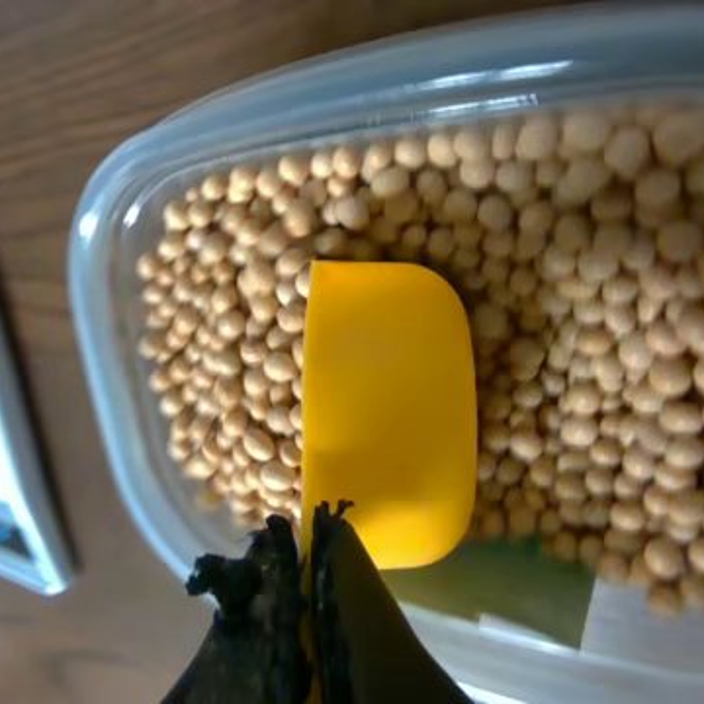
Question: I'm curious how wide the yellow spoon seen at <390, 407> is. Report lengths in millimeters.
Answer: 31 millimeters

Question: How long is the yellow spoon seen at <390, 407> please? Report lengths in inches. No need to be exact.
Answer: around 2 inches

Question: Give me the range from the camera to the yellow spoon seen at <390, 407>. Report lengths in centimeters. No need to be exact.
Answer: I'd say 11 centimeters.

